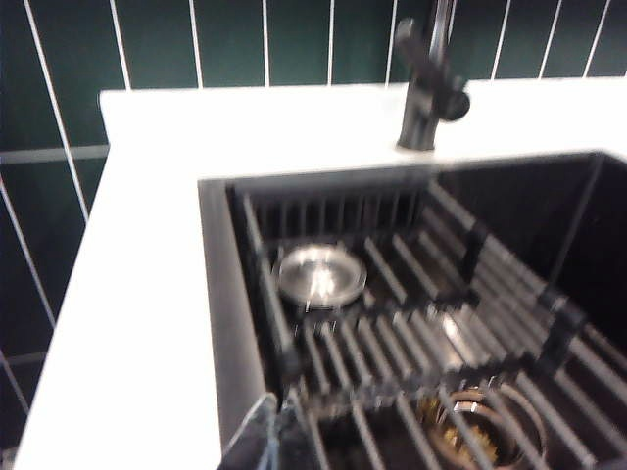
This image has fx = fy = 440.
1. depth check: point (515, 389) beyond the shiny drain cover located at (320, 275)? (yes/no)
No
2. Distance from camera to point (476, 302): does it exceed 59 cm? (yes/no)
No
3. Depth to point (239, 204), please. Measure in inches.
16.3 in
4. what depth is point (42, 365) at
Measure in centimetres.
65.1 cm
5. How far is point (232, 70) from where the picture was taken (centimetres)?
51.5 cm
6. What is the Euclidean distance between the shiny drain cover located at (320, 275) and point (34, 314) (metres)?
0.449 m
